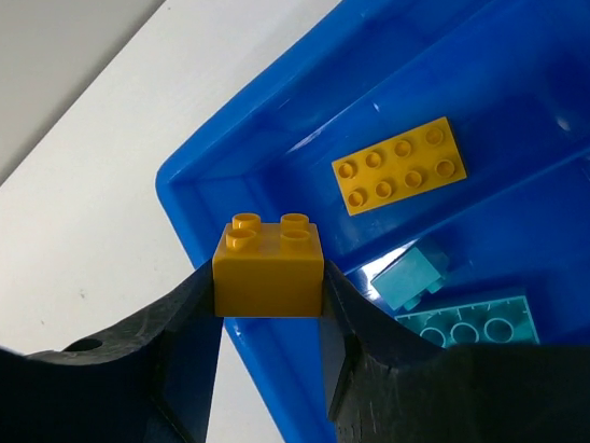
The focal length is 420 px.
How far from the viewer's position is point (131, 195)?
342 mm

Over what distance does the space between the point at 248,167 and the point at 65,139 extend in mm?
214

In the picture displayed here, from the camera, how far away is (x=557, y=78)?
0.197 metres

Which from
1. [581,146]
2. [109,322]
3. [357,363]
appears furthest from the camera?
[109,322]

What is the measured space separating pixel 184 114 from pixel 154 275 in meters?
0.133

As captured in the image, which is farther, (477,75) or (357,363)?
(477,75)

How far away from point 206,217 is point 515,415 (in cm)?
20.0

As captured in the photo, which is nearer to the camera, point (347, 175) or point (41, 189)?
point (347, 175)

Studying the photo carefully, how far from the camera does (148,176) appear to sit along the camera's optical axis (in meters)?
0.331

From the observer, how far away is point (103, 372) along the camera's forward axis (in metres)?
0.053

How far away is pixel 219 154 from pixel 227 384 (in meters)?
0.197

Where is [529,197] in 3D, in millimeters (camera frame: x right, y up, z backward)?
(116, 12, -210)

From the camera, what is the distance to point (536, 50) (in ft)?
0.654

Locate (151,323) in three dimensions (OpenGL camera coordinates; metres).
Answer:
(-0.030, -0.021, -0.088)

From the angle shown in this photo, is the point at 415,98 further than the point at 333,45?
Yes

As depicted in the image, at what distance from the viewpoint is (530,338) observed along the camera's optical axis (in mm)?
200

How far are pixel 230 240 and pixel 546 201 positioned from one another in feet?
0.530

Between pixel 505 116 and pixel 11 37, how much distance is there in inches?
11.94

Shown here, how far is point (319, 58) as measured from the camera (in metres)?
0.168

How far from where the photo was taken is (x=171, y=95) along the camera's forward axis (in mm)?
308

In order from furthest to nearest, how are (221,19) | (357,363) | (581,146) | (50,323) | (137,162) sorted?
(50,323)
(137,162)
(221,19)
(581,146)
(357,363)

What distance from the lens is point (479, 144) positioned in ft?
0.711

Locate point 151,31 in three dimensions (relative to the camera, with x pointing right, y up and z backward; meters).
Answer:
(-0.107, 0.141, -0.307)
